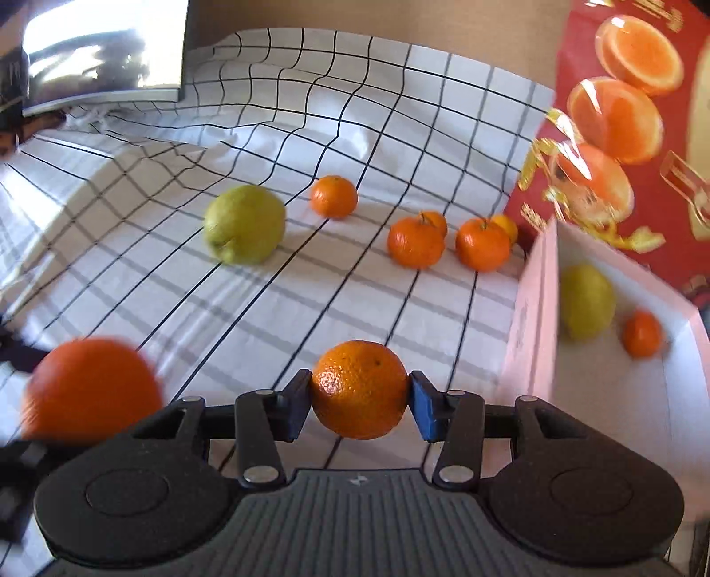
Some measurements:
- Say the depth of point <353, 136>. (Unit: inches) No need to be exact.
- 12in
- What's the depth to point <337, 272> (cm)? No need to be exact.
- 25cm
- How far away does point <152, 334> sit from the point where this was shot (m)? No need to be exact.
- 0.19m
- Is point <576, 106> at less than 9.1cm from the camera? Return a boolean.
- false
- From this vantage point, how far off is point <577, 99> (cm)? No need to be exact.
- 20cm
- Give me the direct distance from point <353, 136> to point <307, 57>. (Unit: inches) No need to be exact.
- 6in
